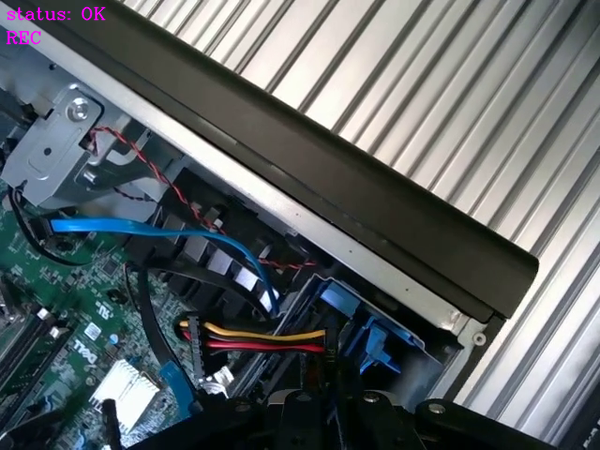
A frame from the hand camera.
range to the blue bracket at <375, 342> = 7 inches
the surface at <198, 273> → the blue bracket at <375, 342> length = 4 inches
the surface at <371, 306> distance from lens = 7 inches
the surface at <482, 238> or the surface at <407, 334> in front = The surface at <482, 238>
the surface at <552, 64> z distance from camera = 13 inches
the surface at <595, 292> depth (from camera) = 12 inches
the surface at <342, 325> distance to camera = 7 inches
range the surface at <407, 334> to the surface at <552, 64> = 12 inches
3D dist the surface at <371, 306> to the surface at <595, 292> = 10 inches
